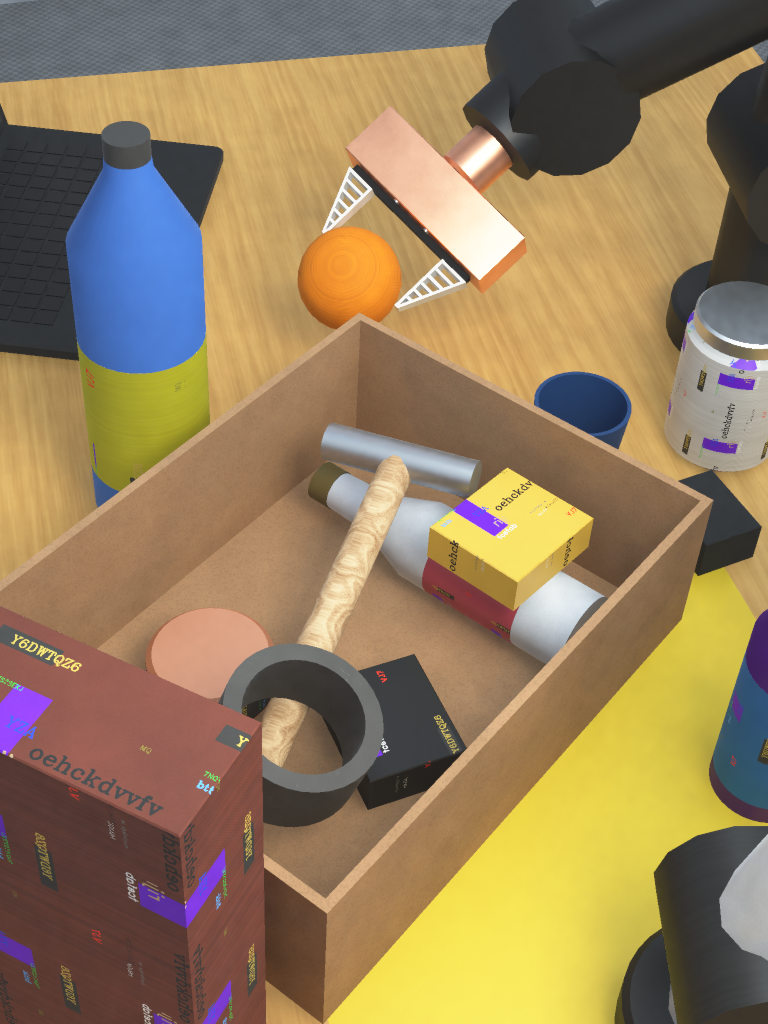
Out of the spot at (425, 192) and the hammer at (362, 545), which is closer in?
the hammer at (362, 545)
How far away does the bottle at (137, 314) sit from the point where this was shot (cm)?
~103.6 centimeters
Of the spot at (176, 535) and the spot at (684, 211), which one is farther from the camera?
the spot at (684, 211)
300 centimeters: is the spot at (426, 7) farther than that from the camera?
yes
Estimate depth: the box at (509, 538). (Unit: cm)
~106.7 centimeters
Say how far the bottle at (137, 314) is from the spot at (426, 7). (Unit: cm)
~270.2 centimeters
